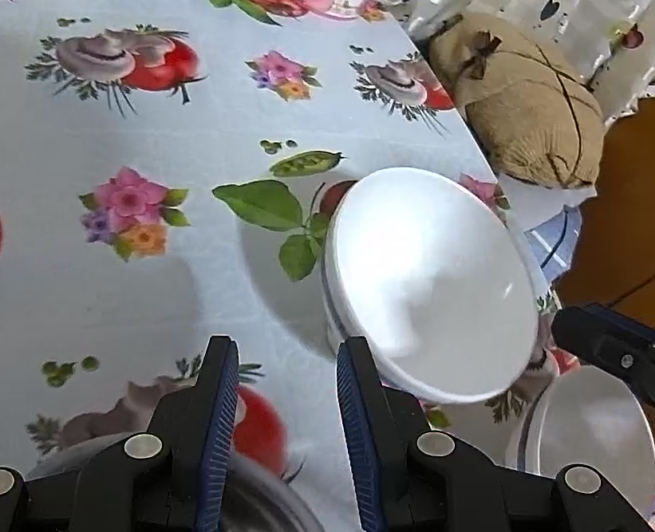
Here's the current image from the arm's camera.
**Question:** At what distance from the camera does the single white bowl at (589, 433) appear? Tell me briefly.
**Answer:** 24.9 cm.

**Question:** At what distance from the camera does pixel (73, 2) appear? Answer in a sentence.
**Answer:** It's roughly 29.7 cm from the lens.

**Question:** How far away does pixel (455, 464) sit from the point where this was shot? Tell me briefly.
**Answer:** Around 7.5 cm.

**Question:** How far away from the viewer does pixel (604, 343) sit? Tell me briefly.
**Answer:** Looks like 16.7 cm.

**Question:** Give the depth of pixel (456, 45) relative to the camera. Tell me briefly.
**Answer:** Looks like 61.2 cm.

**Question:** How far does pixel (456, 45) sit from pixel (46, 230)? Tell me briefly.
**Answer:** 58.6 cm or so.

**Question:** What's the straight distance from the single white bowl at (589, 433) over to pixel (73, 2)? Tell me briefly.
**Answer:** Just about 46.0 cm.

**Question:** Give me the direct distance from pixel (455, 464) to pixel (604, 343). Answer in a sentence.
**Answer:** It comes to 12.6 cm.

